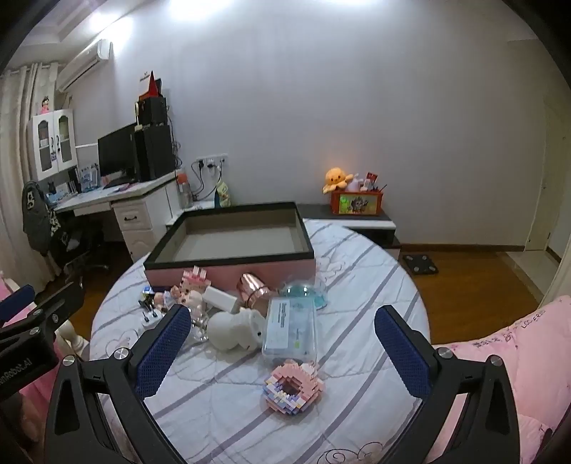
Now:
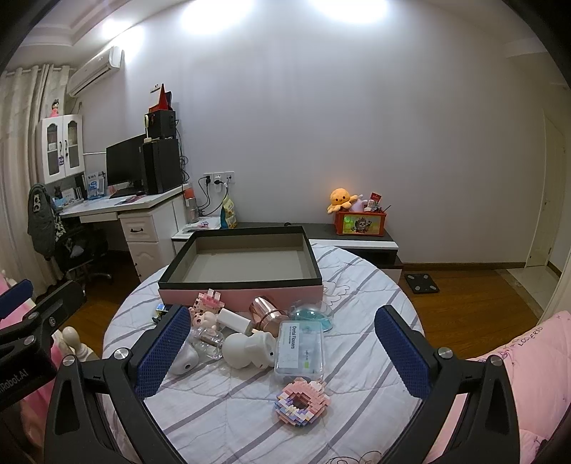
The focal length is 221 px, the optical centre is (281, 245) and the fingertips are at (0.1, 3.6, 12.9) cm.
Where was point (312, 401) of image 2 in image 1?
[303, 387]
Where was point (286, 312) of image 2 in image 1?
[276, 289]
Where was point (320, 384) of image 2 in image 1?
[313, 367]
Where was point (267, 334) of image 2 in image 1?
[254, 312]
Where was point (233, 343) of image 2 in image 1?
[218, 323]
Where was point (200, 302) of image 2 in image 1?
[185, 281]
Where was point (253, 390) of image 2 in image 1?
[240, 374]
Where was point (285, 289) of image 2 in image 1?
[275, 264]
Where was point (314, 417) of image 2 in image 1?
[306, 404]
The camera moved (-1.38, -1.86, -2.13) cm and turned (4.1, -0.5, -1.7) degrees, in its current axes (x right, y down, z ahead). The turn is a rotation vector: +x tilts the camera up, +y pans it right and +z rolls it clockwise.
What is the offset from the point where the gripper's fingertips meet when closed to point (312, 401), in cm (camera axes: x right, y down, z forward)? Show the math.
Match in image 1: (303, 387)
Lens distortion: too large to triangulate
Depth by eye: about 18.7 cm
Right of the camera: about 3.2 cm
Down from the camera: about 16.4 cm
Offset = (right, down, depth) - fingertips = (3.2, 16.4, 18.7) - (0.1, 3.6, 12.9) = (3.1, 12.8, 5.8) cm
Between the fingers? no
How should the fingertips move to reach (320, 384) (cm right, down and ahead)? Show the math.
Match in image 1: (313, 367)
Lens distortion: too large to triangulate
Depth by eye: about 20.9 cm
Right of the camera: about 4.4 cm
Down from the camera: about 15.6 cm
Offset = (right, down, depth) - fingertips = (4.4, 15.6, 20.9) - (0.1, 3.6, 12.9) = (4.3, 12.0, 8.0) cm
Between the fingers? no
